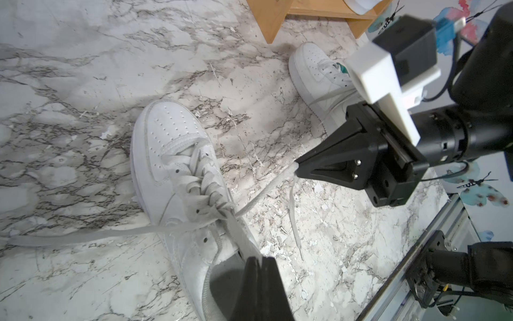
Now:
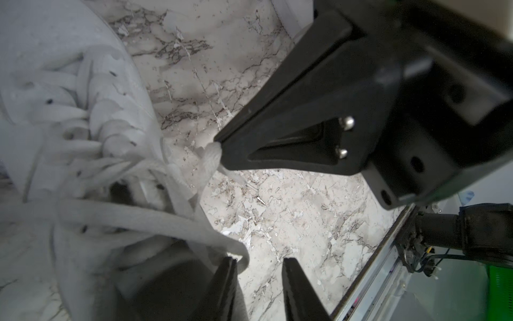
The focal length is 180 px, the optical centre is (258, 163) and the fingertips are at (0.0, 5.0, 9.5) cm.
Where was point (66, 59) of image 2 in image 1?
[185, 148]
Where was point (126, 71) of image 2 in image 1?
[210, 150]
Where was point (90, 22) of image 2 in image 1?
[192, 123]
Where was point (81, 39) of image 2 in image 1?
[190, 135]
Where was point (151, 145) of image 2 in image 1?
[226, 194]
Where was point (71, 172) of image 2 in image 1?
[192, 209]
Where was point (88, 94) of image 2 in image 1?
[196, 167]
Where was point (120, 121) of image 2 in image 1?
[214, 183]
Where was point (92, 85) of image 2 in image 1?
[201, 164]
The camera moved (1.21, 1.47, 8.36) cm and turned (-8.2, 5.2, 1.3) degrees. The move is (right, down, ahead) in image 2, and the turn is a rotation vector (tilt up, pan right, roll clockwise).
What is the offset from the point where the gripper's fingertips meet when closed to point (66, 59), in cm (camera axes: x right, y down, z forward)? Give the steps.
Same point in image 1: (185, 148)
Lens distortion: small
Corrected for the turn = (185, 148) rotated by (8.2, -5.2, -1.3) degrees = (163, 122)
Disparity in x = 163 - 66 = 97 px
Pixels from centre = 163 - 258 = -95 px
Depth = (focal length · move right - pixels from centre · move ahead) / disparity = (180 · 1.21 - (-95) · 8.36) / 97 = (217.8 - (-794.2)) / 97 = 1012 / 97 = 10.4 cm
Right of the camera ≈ -11.1 cm
Down from the camera ≈ -5.6 cm
Offset = (right, down, depth) - fingertips = (-11.1, -5.6, 10.4) - (0.0, 5.0, 9.5) = (-11.1, -10.6, 0.9) cm
If I closed now, would that point be between the fingertips? no
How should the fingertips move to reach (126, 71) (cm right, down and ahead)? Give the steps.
Same point in image 1: (210, 150)
Lens distortion: small
Corrected for the turn = (210, 150) rotated by (8.2, -5.2, -1.3) degrees = (190, 124)
Disparity in x = 190 - 126 = 64 px
Pixels from centre = 190 - 258 = -68 px
Depth = (focal length · move right - pixels from centre · move ahead) / disparity = (180 · 1.21 - (-68) · 8.36) / 64 = (217.8 - (-568.48)) / 64 = 786.28 / 64 = 12.3 cm
Right of the camera ≈ -9.1 cm
Down from the camera ≈ -5.9 cm
Offset = (right, down, depth) - fingertips = (-9.1, -5.9, 12.3) - (0.0, 5.0, 9.5) = (-9.1, -10.9, 2.8) cm
If I closed now, would that point be between the fingertips? no
